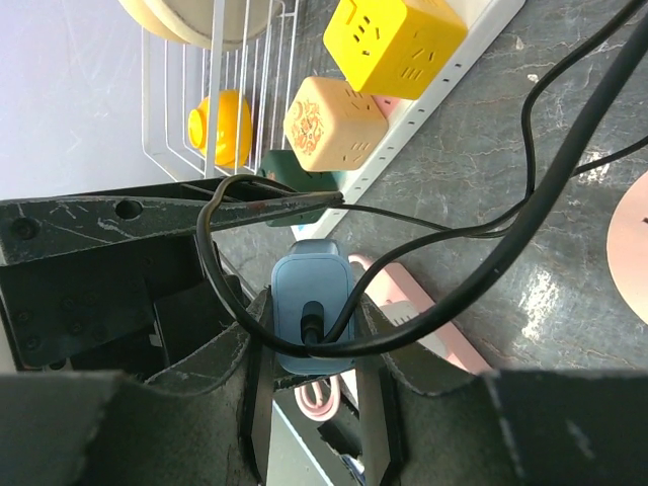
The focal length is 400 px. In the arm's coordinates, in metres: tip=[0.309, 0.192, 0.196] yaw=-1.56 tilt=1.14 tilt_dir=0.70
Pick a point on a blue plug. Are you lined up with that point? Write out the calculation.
Blue plug: pixel (311, 277)
Spot straight below the gripper: (547, 259)
Gap right in the picture ~ 0.011 m, ignoring height (the point only appears left of the landing spot because of the viewpoint)
Gap up in the picture ~ 0.011 m, ignoring height (the point only appears below the landing spot because of the viewpoint)
Picture right, in the arm's axes = (cos(yaw), sin(yaw)) = (cos(-1.56), sin(-1.56)) = (0.011, -1.000)
Picture up, in the arm's axes = (-sin(yaw), cos(yaw)) = (1.000, 0.011)
Move = gap right * picture right + gap up * picture up = 0.011 * (0.011, -1.000) + 0.011 * (1.000, 0.011) = (0.011, -0.011) m
Target = tip + move = (0.309, 0.192) + (0.011, -0.011) = (0.320, 0.181) m
Length of the move = sqrt(0.011**2 + (-0.011)**2) = 0.016 m
Lined up (within 0.02 m)? 0.016 < 0.02, so yes
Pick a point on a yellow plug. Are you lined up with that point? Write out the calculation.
Yellow plug: pixel (390, 46)
Spot straight below the gripper: (547, 259)
Gap right in the picture ~ -0.055 m
Gap up in the picture ~ 0.131 m
Picture right, in the arm's axes = (cos(yaw), sin(yaw)) = (cos(-1.56), sin(-1.56)) = (0.011, -1.000)
Picture up, in the arm's axes = (-sin(yaw), cos(yaw)) = (1.000, 0.011)
Move = gap right * picture right + gap up * picture up = -0.055 * (0.011, -1.000) + 0.131 * (1.000, 0.011) = (0.130, 0.056) m
Target = tip + move = (0.309, 0.192) + (0.130, 0.056) = (0.439, 0.248) m
Length of the move = sqrt(0.130**2 + 0.056**2) = 0.142 m
Lined up (within 0.02 m)? 0.142 >= 0.02, so no
